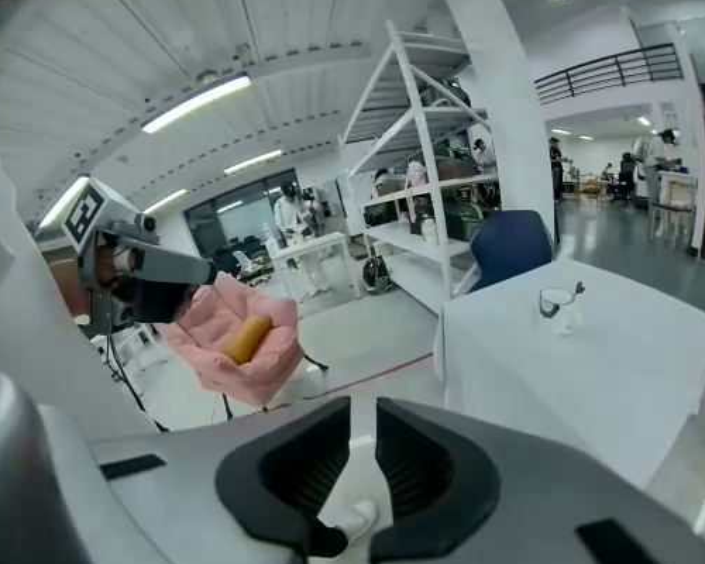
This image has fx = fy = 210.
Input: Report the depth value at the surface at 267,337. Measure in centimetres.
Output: 125.0 centimetres
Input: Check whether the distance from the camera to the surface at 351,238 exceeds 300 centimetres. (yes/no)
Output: yes
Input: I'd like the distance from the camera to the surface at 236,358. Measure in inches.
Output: 41.4 inches
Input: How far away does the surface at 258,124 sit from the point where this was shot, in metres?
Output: 3.114 metres
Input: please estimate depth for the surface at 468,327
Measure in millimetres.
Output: 509 millimetres
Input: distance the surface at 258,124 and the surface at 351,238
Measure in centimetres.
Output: 341.1 centimetres
